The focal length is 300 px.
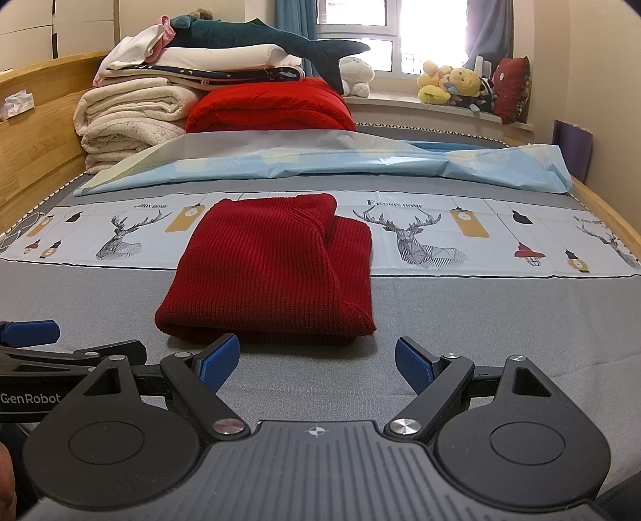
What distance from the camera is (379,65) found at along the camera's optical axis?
1.873 metres

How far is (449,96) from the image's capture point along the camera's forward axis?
121.9cm

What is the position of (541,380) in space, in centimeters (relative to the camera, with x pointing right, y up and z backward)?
(6.8, -3.4, -6.8)

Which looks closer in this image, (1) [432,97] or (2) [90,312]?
(2) [90,312]

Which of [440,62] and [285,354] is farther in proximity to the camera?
[440,62]

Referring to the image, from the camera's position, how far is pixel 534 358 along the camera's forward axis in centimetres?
30.2

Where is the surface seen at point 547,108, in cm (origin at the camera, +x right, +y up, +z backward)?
(116.6, 81.4, -102.3)

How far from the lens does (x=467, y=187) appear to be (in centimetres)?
73.5

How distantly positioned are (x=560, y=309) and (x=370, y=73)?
54.88 inches

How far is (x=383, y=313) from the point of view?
38.5 cm

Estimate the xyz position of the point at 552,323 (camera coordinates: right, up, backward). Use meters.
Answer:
(0.349, -0.082, -0.342)

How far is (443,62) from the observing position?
5.554 ft

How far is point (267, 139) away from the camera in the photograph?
0.913m

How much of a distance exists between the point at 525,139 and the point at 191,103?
158.4cm

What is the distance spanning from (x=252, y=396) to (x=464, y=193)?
0.693 meters

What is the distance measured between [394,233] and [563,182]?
74.2 centimetres

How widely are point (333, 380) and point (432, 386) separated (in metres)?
0.251

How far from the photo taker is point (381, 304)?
399mm

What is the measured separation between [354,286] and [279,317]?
104 millimetres

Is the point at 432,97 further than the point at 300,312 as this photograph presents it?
Yes

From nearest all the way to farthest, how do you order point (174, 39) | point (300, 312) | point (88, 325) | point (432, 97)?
1. point (300, 312)
2. point (88, 325)
3. point (174, 39)
4. point (432, 97)

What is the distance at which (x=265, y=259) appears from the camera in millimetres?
352

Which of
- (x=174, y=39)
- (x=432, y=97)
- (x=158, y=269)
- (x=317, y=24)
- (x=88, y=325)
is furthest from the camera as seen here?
(x=317, y=24)
